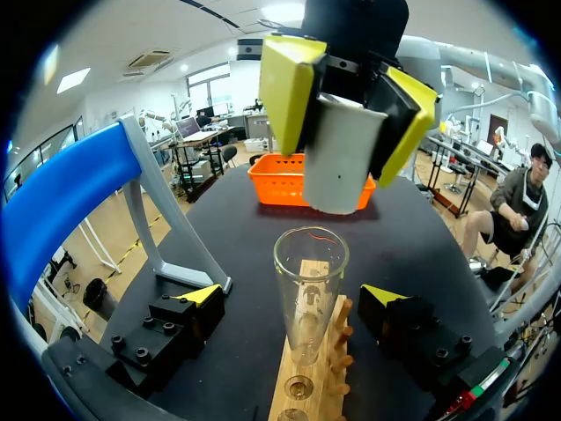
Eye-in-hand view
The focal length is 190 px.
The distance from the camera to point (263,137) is 3.767 meters.
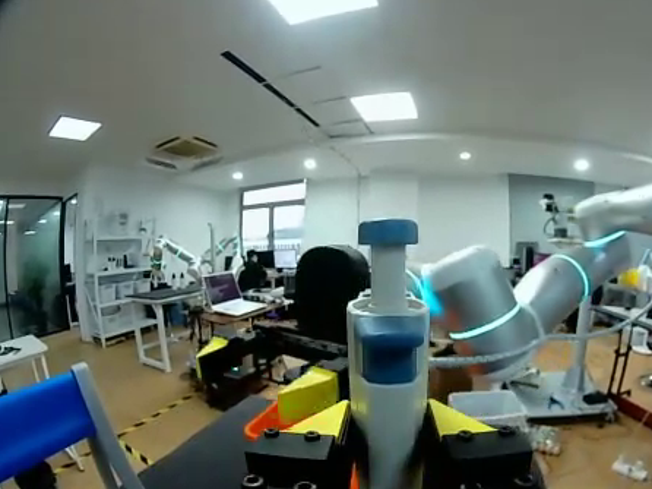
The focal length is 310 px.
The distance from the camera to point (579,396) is 1.457 meters.
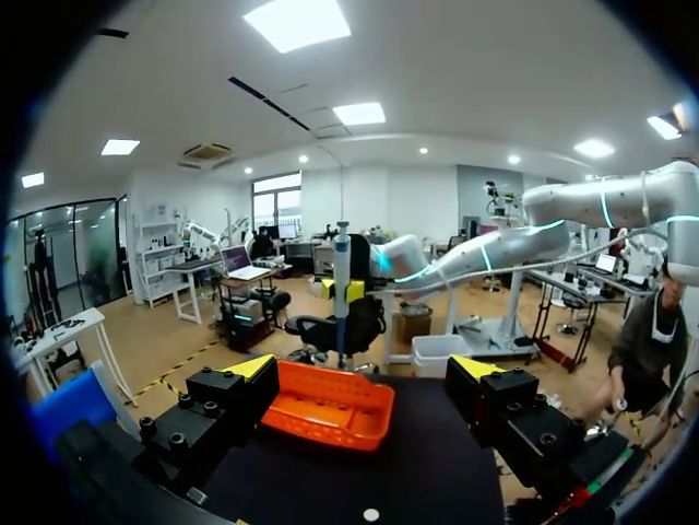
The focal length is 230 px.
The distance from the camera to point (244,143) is 3.043 meters.
